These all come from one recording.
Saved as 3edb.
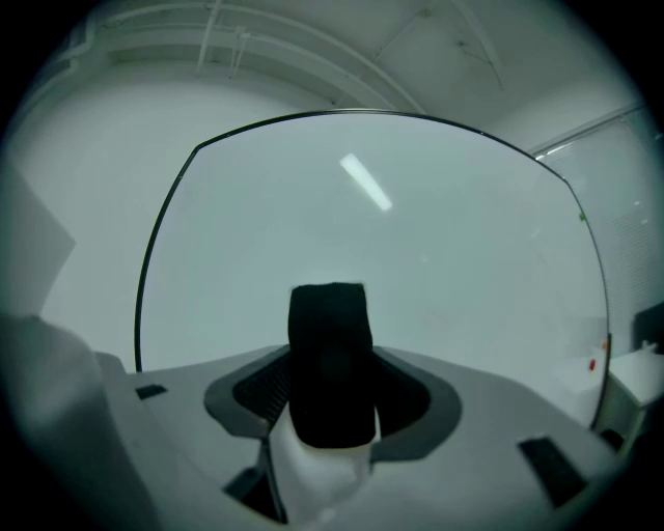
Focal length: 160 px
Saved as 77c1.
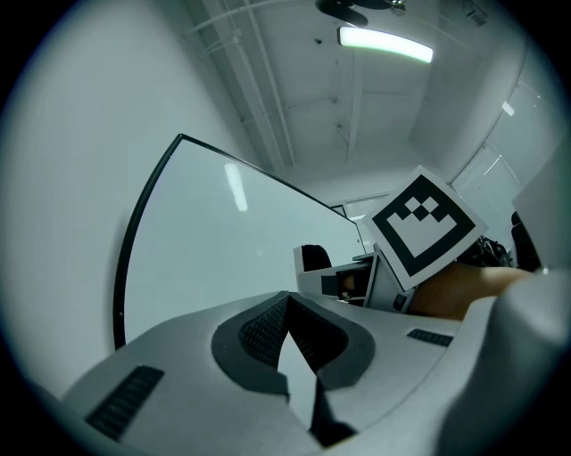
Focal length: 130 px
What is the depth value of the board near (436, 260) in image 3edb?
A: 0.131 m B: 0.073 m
A

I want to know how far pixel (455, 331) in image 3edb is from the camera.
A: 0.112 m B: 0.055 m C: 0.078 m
A

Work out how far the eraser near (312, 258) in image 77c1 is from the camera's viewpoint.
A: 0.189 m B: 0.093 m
A

